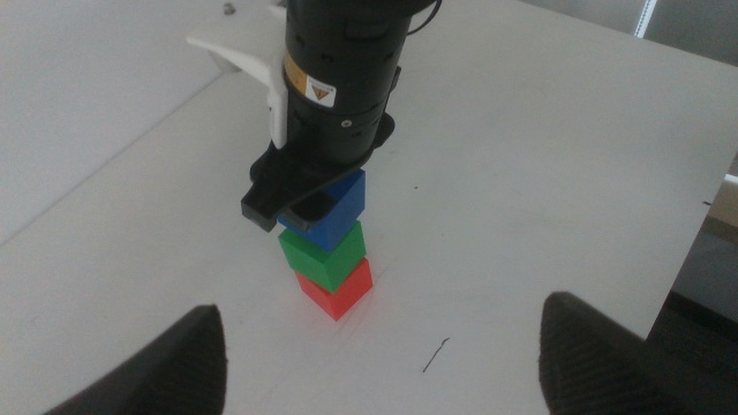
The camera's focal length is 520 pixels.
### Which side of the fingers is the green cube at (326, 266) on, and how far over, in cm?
About 3.7cm left.

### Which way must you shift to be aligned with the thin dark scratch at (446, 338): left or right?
Right, as far as I can tell.

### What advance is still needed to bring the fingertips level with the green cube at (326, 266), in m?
About 0.268m along the axis.

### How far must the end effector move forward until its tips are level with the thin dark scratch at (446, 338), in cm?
About 30.3cm, forward only.

